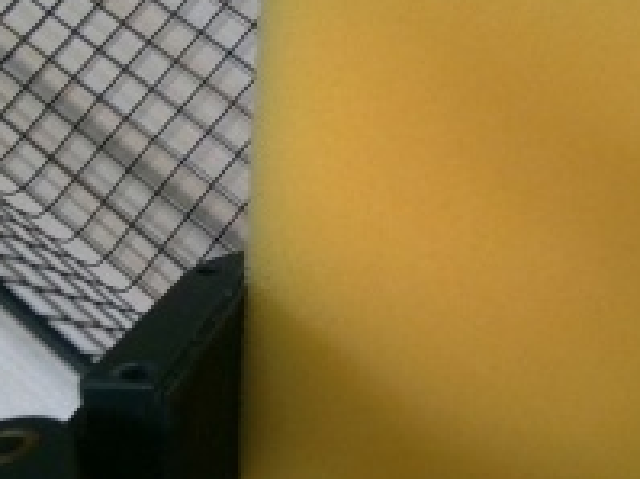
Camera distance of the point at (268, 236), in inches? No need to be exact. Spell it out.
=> Three inches.
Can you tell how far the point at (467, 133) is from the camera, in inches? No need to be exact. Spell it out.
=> Three inches.
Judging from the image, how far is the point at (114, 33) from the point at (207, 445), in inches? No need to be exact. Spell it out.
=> Eight inches.
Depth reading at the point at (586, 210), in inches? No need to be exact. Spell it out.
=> Three inches.
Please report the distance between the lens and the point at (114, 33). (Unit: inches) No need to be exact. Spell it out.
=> Ten inches.
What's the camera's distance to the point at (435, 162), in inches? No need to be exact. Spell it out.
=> Three inches.
